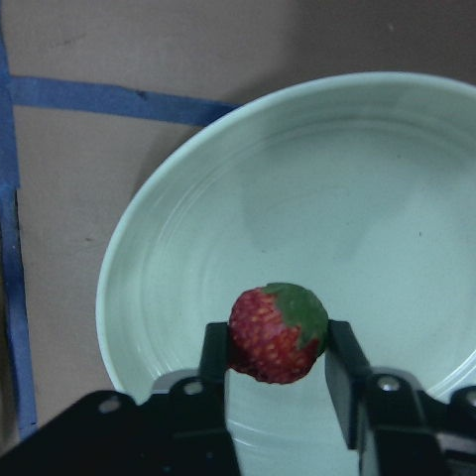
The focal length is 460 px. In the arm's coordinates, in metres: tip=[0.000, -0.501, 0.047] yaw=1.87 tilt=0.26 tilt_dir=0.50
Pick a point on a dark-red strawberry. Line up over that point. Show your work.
Dark-red strawberry: pixel (279, 321)
Spot straight below the gripper: (279, 348)
Offset right in the image ≈ -0.001 m
Offset up in the image ≈ 0.020 m
Image right, in the arm's axes = (cos(yaw), sin(yaw)) = (cos(1.87), sin(1.87)) = (-0.295, 0.956)
Image up, in the arm's axes = (-sin(yaw), cos(yaw)) = (-0.956, -0.295)
Move = offset right × image right + offset up × image up = -0.001 × (-0.295, 0.956) + 0.020 × (-0.956, -0.295) = (-0.019, -0.007) m
Target = tip + move = (0.000, -0.501) + (-0.019, -0.007) = (-0.019, -0.508) m
Length of the move = √((-0.019)² + (-0.007)²) = 0.02025 m
Lined up before the move (within 0.02 m)? 0.02025 ≥ 0.02, so no
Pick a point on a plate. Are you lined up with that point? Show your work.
Plate: pixel (393, 193)
Spot straight below the gripper: (279, 348)
Offset right in the image ≈ 0.048 m
Offset up in the image ≈ 0.038 m
Image right, in the arm's axes = (cos(yaw), sin(yaw)) = (cos(1.87), sin(1.87)) = (-0.295, 0.956)
Image up, in the arm's axes = (-sin(yaw), cos(yaw)) = (-0.956, -0.295)
Move = offset right × image right + offset up × image up = 0.048 × (-0.295, 0.956) + 0.038 × (-0.956, -0.295) = (-0.050, 0.035) m
Target = tip + move = (0.000, -0.501) + (-0.050, 0.035) = (-0.050, -0.466) m
Length of the move = √((-0.050)² + 0.035²) = 0.061 m
Lined up (within 0.02 m)? 0.061 ≥ 0.02, so no
